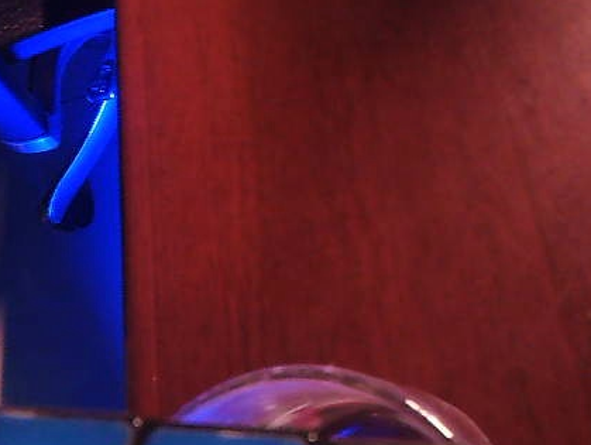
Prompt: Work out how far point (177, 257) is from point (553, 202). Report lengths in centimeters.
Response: 13.2cm.

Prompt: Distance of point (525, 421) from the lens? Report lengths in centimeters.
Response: 18.5cm.

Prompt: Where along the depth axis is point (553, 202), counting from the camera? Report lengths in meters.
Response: 0.197m.

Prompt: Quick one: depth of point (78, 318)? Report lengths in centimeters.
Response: 118.1cm.

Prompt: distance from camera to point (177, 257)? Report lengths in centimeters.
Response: 23.8cm.

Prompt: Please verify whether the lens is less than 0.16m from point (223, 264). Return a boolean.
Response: False

